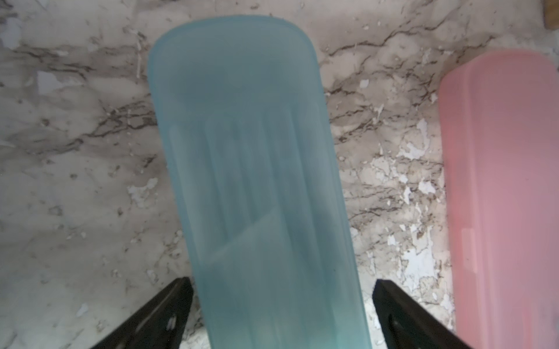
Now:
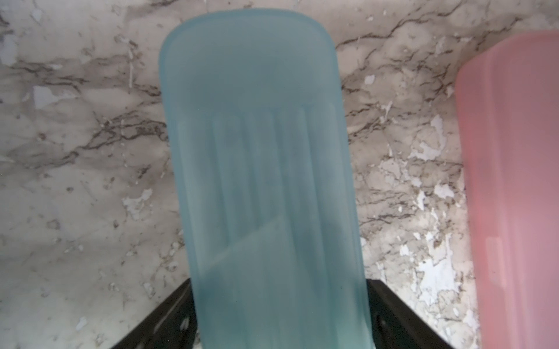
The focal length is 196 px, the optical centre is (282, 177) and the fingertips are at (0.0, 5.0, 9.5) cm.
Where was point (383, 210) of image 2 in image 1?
[374, 204]
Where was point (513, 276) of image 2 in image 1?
[483, 262]
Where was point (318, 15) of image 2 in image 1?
[319, 21]
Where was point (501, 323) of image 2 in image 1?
[471, 304]
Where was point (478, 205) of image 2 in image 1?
[455, 201]
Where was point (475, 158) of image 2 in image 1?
[453, 159]
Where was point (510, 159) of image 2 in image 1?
[483, 161]
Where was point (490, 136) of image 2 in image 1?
[466, 140]
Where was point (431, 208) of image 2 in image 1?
[415, 203]
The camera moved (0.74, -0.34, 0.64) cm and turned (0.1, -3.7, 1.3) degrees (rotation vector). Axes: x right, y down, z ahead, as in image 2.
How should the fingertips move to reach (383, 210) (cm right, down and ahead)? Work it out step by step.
In image 1: (374, 204)
Lens distortion: small
With the camera's turn undone = (374, 204) rotated by (-0.1, 3.7, -1.3) degrees = (391, 203)
Parallax in x = 391 - 383 = 8 px, too small to triangulate
Depth ≈ 10.9 cm
Right of the camera ≈ 5.7 cm
Down from the camera ≈ 1.7 cm
From the fingertips = (right, down, depth) - fingertips = (5.7, 1.7, 10.9) - (0.0, 5.0, 9.5) = (5.7, -3.3, 1.4) cm
Between the fingers? no
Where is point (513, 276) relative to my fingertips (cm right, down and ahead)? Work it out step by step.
In image 1: (483, 262)
Lens distortion: small
With the camera's turn undone = (483, 262) rotated by (-0.1, 3.7, -1.3) degrees = (513, 264)
Parallax in y = 264 - 276 = -12 px
Pixels from centre = 264 - 177 = 87 px
Depth = (focal length × move down - pixels from centre × move ahead) / parallax = (196 × (-0.34) - 87 × 0.64) / (-12) = (-66.64 - 55.68) / (-12) = -122.32 / (-12) = 10.2 cm
Right of the camera ≈ 12.1 cm
Down from the camera ≈ 4.8 cm
From the fingertips = (right, down, depth) - fingertips = (12.1, 4.8, 10.2) - (0.0, 5.0, 9.5) = (12.1, -0.2, 0.7) cm
Between the fingers? no
